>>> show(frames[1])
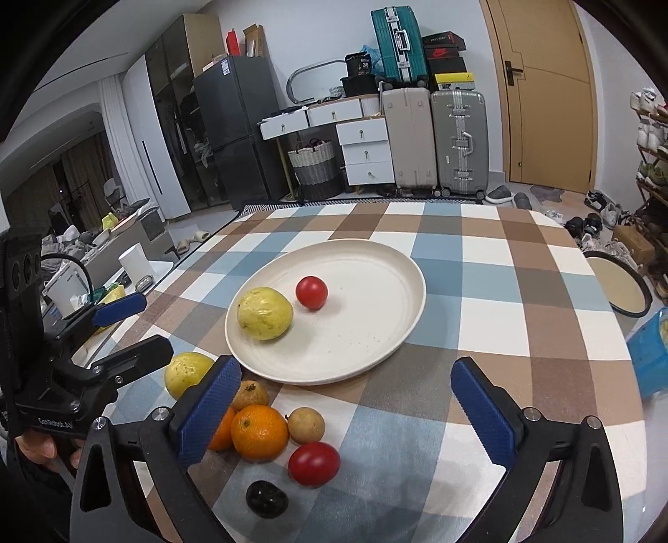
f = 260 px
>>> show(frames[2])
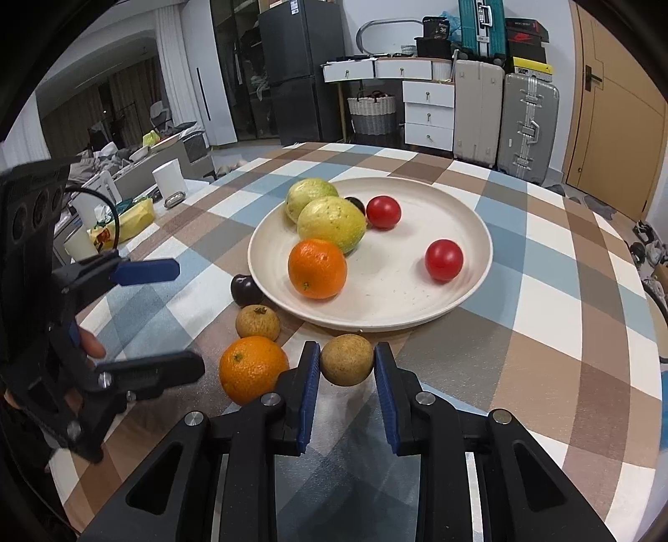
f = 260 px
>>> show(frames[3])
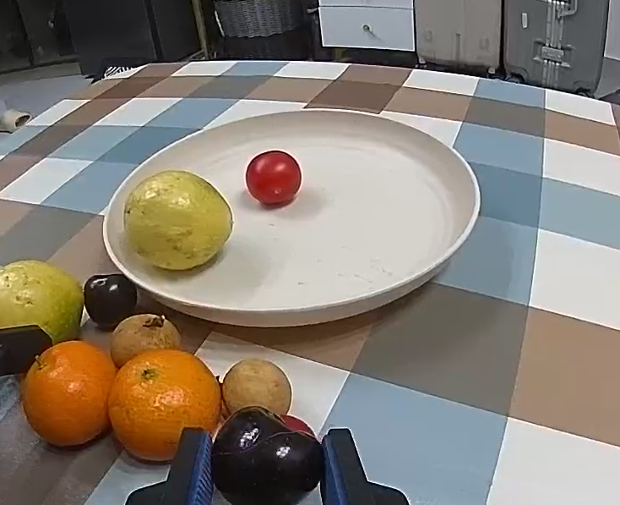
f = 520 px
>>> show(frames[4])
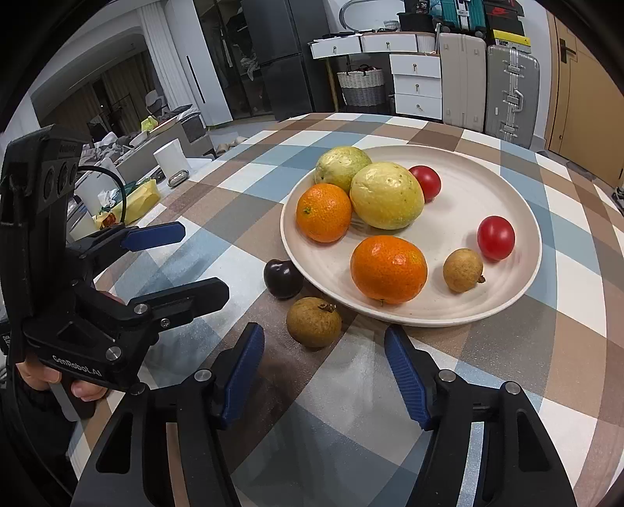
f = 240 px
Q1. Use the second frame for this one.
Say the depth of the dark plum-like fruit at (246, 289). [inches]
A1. 6.8

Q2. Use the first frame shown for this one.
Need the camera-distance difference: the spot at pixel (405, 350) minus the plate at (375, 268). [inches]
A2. -3.3

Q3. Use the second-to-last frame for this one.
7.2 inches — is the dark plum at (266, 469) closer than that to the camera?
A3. yes

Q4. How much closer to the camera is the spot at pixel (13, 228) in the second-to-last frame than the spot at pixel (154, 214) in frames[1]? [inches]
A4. 47.2

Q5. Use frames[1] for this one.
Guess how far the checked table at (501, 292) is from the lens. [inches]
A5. 8.9

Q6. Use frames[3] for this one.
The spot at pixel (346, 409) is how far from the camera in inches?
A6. 7.3

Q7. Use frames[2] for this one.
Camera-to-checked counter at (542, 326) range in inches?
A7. 5.7

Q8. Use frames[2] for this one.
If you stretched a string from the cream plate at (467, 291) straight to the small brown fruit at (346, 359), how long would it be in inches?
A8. 3.5

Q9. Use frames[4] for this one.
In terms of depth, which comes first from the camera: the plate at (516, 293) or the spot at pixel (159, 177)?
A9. plate at (516, 293)

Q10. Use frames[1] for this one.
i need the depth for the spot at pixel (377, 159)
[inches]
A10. 76.1

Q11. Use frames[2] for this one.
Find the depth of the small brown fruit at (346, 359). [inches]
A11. 4.1

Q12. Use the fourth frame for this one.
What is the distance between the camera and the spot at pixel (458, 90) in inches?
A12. 47.9

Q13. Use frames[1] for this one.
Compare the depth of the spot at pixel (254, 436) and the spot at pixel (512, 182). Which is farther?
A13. spot at pixel (512, 182)

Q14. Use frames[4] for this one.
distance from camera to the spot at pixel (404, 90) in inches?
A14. 59.7

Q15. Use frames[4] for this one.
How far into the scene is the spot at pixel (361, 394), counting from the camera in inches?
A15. 4.3

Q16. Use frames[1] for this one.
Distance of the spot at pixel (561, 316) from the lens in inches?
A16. 7.1

